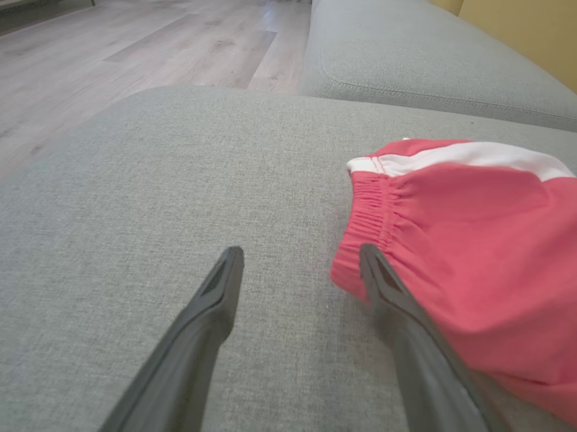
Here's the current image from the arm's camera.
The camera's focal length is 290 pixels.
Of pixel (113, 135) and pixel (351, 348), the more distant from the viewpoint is pixel (113, 135).
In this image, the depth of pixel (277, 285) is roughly 0.149 m.
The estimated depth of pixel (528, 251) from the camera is 0.115 m.
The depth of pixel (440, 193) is 0.141 m.
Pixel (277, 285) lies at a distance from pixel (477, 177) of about 0.112 m.
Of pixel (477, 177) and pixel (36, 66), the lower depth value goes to pixel (477, 177).
